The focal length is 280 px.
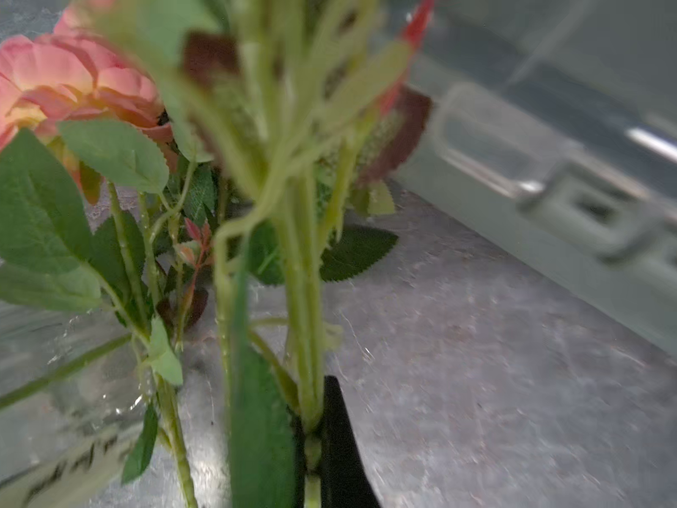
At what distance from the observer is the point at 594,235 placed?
0.224 feet

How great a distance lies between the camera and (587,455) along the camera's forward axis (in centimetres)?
17.2

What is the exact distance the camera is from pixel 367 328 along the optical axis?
0.173 metres

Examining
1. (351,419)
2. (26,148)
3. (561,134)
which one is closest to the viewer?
(561,134)

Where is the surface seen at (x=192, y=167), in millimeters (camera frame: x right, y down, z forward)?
(-73, -40, 133)

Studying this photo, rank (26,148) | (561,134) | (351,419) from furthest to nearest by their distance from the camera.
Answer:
(351,419) → (26,148) → (561,134)

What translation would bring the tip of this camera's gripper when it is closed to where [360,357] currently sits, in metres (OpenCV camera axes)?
(0.023, 0.009, 0.076)

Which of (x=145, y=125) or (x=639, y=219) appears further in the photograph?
(x=145, y=125)

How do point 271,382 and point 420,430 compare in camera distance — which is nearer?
point 271,382

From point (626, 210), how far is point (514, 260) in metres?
0.121

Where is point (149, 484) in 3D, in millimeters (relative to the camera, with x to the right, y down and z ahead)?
(-118, 133, 167)

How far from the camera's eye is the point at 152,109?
12.1 centimetres

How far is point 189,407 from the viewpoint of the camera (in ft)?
0.555

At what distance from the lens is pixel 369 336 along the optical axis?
0.173 metres

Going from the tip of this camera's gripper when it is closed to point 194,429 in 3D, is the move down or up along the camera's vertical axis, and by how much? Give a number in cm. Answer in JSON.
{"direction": "down", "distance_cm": 5.3}

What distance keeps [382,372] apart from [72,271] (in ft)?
0.534

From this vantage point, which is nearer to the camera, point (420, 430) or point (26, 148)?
point (26, 148)

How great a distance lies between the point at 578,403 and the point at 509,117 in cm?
17.6

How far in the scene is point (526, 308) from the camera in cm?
17.5

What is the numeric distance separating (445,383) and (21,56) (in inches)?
9.63

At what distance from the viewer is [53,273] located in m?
0.106

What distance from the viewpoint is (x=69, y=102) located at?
4.00 inches

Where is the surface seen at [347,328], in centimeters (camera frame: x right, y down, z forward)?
(0.4, 4.1, 17.3)

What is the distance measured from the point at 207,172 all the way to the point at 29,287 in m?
0.091

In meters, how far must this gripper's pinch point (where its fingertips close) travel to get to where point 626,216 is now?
0.093

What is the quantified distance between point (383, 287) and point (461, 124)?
11.6 cm

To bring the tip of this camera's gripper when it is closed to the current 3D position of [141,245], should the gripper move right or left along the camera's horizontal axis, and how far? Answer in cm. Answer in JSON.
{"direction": "left", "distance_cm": 9.2}
